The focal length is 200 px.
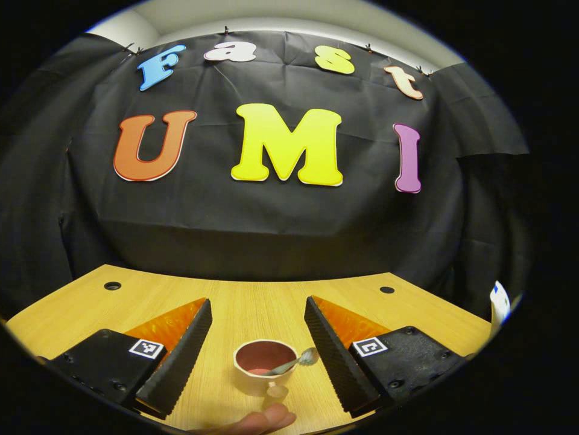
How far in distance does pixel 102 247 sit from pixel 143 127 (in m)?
0.49

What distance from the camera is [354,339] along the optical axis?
8.1 cm

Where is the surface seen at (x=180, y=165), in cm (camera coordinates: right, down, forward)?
(-31.4, -17.8, 47.9)

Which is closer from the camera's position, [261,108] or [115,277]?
[115,277]

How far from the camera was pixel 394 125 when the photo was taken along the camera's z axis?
23.32 inches

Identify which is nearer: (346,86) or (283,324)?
(283,324)

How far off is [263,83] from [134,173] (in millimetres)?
559

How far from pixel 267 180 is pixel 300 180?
97mm

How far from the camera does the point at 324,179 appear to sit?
574 mm

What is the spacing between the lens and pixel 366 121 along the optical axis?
1.934 ft

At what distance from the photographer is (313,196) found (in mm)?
572

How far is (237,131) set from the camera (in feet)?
1.72

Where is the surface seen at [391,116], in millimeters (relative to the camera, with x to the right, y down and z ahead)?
(444, -466, 614)

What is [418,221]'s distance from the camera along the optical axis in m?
0.66

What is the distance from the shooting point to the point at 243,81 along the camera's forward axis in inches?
20.11

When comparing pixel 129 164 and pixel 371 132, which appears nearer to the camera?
pixel 129 164

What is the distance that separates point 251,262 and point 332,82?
2.656ft

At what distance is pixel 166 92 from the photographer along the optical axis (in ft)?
1.46

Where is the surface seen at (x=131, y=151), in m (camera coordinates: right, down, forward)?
(-0.492, -0.251, 0.425)

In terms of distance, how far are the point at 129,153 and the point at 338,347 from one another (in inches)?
27.76

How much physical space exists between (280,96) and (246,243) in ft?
1.84
